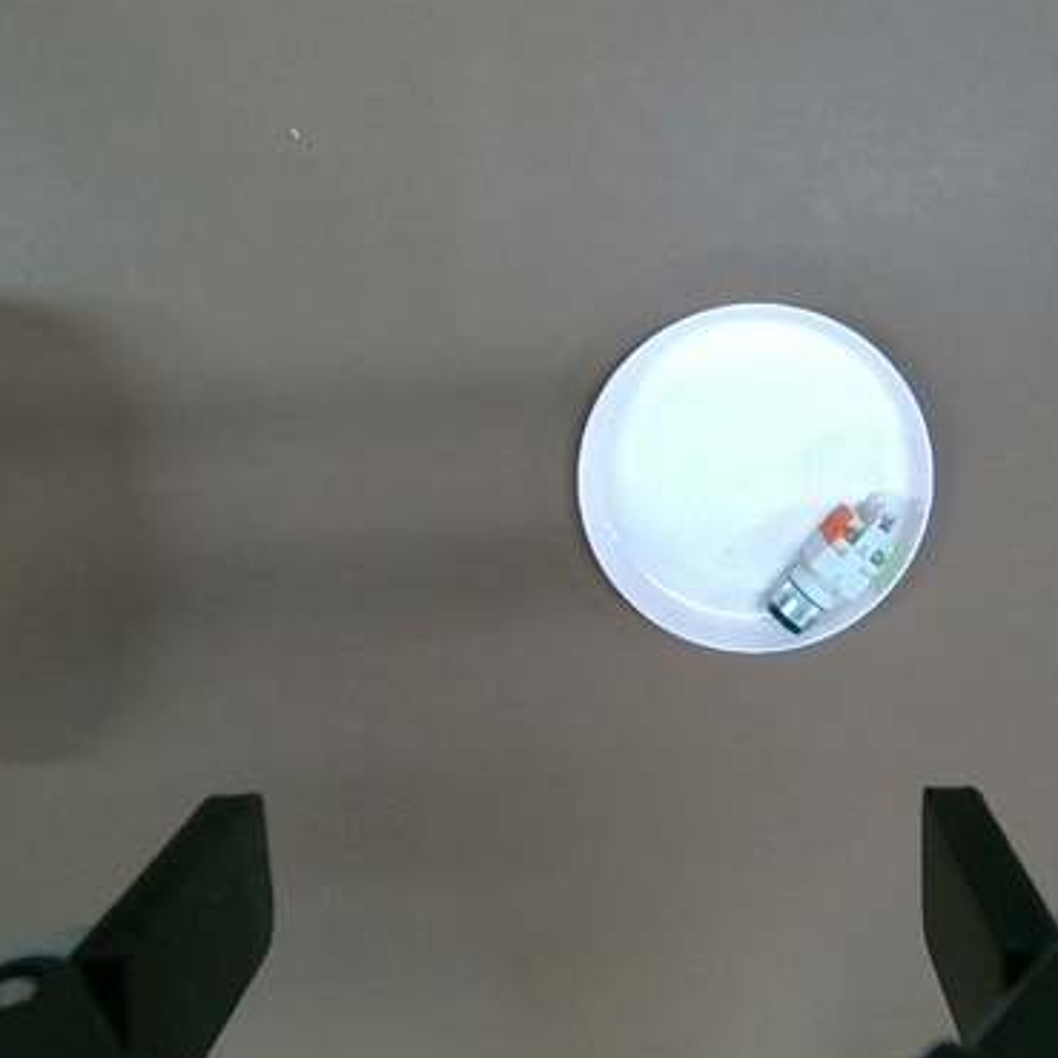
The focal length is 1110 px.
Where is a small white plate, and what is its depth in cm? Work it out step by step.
Pixel: (755, 417)
Endpoints: (580, 478), (933, 478)
Apparent span = 933 - 580 = 353 px
Real span ~ 18.4 cm
Distance = focal length * real span / apparent span = 1110 * 18.4 / 353 = 57.9 cm
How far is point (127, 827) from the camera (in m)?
0.62
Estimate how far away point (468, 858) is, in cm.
62.1
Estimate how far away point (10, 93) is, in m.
0.57
